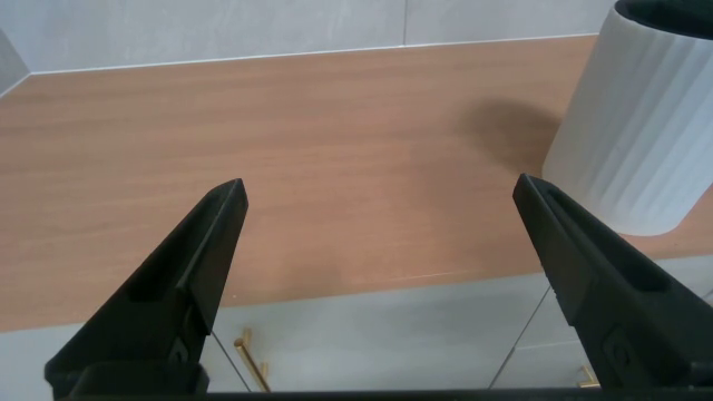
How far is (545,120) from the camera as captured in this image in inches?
19.38

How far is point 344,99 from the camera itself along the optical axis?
0.53m

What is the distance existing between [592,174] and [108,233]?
488 mm

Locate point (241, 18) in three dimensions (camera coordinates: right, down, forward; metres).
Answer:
(-0.212, -0.343, 0.668)

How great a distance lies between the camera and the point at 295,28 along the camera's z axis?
2.265 ft

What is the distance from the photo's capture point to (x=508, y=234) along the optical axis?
343 mm

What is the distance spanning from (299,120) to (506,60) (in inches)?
15.67

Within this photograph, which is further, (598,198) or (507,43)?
(507,43)

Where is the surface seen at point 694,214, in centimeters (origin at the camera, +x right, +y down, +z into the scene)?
(34.3, 1.0, 36.4)

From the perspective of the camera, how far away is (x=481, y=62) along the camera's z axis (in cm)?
62.7

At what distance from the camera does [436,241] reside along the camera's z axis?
1.112ft

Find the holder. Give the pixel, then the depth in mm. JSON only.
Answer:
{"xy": [645, 123], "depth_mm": 318}

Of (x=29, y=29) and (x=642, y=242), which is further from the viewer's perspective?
(x=29, y=29)

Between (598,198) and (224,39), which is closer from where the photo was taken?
(598,198)

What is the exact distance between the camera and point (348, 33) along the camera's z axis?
70.9cm

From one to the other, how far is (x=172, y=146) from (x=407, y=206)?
0.985 ft

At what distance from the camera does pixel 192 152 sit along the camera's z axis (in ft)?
1.44

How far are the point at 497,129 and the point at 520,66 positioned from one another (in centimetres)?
22.4
